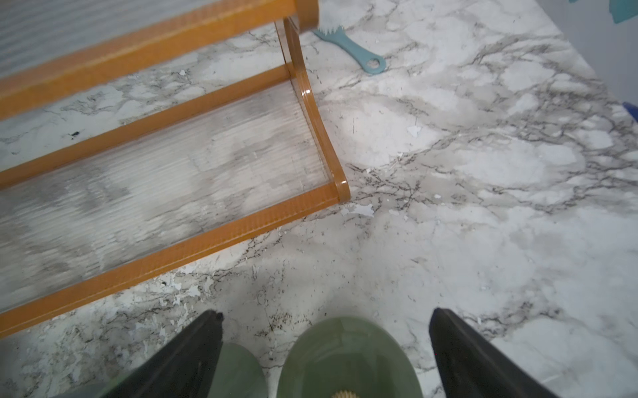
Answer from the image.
fingertip move to the teal plastic brush handle near (359, 52) (L/R, U/D, F/B) (cm):
right: 4.9, up: 11.7, forward: 29.0
